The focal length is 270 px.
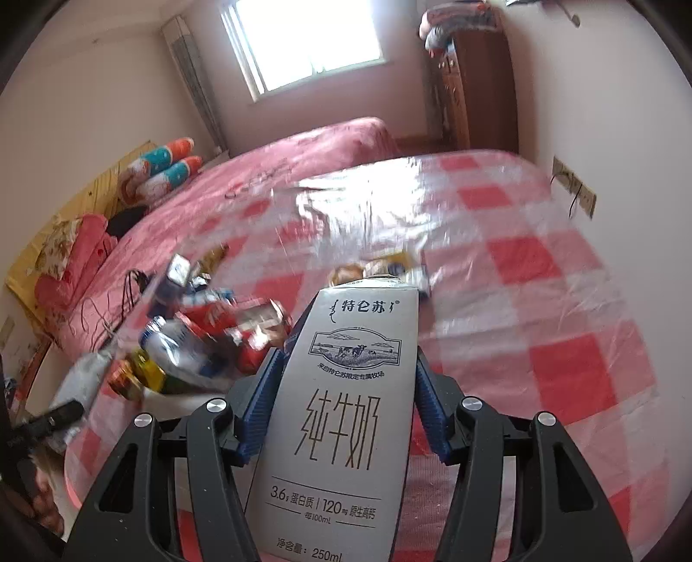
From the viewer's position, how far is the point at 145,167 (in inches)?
54.77

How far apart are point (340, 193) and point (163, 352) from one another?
0.300 m

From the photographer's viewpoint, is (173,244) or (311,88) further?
(311,88)

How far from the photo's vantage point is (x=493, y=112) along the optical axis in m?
1.045

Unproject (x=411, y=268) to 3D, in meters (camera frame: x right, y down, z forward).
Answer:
(0.048, -0.014, 0.200)

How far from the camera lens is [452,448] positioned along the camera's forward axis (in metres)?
0.061

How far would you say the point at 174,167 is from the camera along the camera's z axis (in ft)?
5.381

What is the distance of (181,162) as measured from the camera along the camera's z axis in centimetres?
170.0

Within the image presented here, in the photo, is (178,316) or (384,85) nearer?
(178,316)

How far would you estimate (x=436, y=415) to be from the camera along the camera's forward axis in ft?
0.246

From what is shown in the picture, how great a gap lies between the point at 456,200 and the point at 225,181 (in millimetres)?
1238

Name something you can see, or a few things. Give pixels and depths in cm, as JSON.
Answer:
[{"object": "grey milk carton", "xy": [346, 410], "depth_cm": 9.0}, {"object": "yellow snack packet", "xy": [384, 268], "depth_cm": 20.8}, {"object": "table", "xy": [540, 276], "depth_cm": 16.8}]

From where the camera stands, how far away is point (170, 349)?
156mm

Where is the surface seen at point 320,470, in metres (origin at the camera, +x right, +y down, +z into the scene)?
(-0.010, 0.062, 0.075)

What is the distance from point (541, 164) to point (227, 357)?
4.515 ft

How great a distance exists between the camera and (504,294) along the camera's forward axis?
170 mm

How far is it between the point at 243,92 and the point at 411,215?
2903 millimetres

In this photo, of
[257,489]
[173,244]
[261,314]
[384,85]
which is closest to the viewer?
[257,489]
